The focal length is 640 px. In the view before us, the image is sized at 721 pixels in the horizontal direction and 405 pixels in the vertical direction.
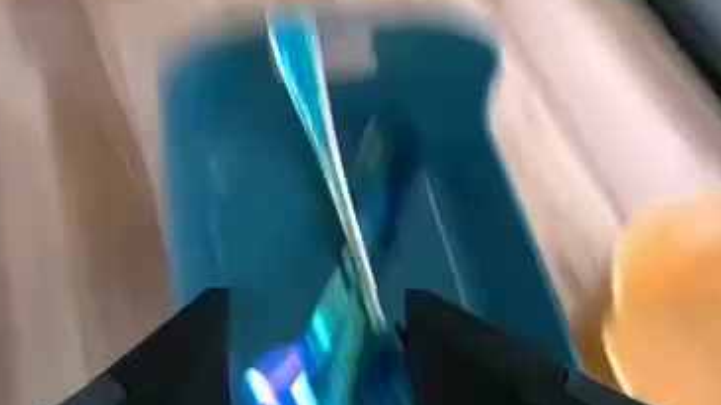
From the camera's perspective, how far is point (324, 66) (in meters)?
0.285

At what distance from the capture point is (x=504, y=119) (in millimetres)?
364

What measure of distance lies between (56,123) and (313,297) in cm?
16.3

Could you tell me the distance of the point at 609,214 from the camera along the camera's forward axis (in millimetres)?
342

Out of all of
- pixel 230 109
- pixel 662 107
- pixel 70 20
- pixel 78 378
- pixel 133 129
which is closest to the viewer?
pixel 78 378

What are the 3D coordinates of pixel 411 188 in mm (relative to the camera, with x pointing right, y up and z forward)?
(24, 7, 319)

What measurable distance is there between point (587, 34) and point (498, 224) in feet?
0.599

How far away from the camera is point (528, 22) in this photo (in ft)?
1.328

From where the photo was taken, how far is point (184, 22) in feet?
1.194

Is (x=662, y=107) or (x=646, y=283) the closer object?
(x=646, y=283)

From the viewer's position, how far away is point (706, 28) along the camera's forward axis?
403 mm

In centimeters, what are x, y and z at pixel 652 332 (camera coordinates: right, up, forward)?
(12.8, -5.8, 30.6)

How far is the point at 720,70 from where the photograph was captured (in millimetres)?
395

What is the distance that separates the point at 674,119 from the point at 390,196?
0.176m

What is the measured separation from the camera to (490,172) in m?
0.289

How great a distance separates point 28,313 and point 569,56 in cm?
32.5

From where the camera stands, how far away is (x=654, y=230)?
247mm

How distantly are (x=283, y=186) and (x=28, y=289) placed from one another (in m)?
0.127

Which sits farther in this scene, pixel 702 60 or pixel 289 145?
pixel 702 60

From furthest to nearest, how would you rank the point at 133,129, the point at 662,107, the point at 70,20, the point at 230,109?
the point at 662,107 > the point at 70,20 > the point at 133,129 > the point at 230,109

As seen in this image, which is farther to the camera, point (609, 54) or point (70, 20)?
point (609, 54)

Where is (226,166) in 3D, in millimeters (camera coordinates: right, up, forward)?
(-65, 17, 305)

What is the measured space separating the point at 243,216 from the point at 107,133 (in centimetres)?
8.8
